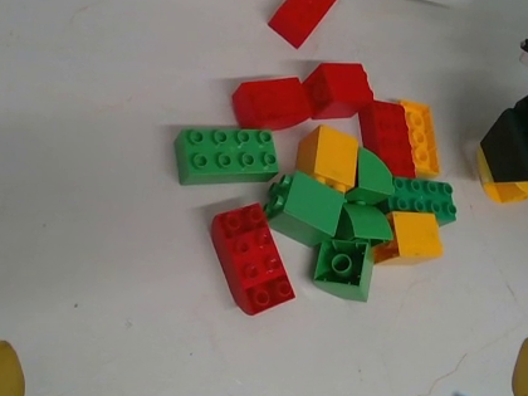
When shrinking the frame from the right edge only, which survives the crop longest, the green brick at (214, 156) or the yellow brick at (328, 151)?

the green brick

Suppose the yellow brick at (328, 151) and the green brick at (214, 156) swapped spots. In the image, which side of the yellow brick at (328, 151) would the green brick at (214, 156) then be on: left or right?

right

